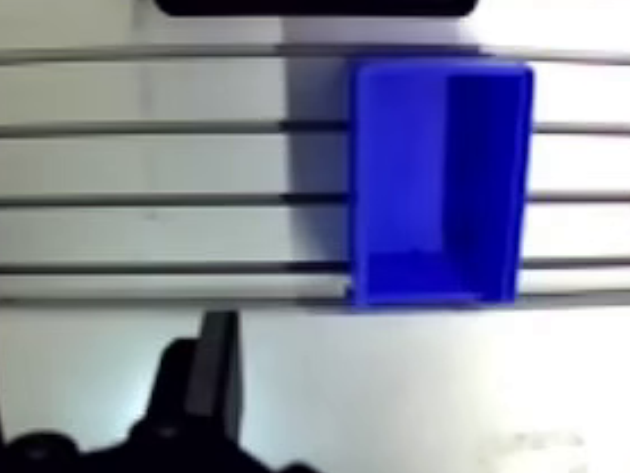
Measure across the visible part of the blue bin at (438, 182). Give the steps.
Actual span ≈ 10.9 cm
Edges: (347, 181), (526, 185)
Span in the image = √((526 - 347)² + (185 - 181)²) = 179 px
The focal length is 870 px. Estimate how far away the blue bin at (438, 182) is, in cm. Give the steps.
Depth = focal length × actual span / span in the image = 870 × 10.9 / 179 = 53.0 cm
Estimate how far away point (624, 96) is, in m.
0.562
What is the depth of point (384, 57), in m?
0.535
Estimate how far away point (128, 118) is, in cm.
55.3
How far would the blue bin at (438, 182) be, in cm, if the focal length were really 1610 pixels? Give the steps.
Depth = focal length × actual span / span in the image = 1610 × 10.9 / 179 = 98.0 cm
